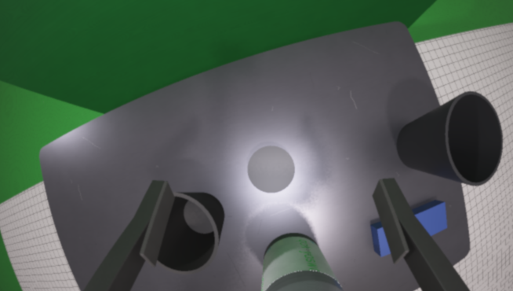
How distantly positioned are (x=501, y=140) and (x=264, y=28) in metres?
0.71

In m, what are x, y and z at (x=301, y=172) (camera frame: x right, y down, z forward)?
(0.049, 0.030, 0.261)

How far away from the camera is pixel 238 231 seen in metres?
0.26

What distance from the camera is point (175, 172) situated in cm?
26.9

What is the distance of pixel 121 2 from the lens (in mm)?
393

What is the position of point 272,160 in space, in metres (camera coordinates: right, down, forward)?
(0.016, 0.016, 0.248)

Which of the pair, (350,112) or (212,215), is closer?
(212,215)

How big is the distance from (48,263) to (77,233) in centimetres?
12.2

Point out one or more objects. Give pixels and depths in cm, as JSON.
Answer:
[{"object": "block", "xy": [427, 216], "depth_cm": 22.8}, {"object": "bottle", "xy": [299, 283], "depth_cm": 14.3}, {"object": "cap", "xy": [271, 169], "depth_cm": 24.8}, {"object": "cup", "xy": [191, 233], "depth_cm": 25.3}]

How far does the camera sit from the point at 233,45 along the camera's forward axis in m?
0.77

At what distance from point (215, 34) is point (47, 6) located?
1.556ft

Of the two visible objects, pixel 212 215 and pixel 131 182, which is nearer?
pixel 212 215

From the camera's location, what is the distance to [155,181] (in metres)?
0.11

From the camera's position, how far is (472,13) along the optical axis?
1023 mm

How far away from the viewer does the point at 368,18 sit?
822mm

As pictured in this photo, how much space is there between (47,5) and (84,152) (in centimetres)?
31.4

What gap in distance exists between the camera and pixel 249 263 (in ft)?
0.85
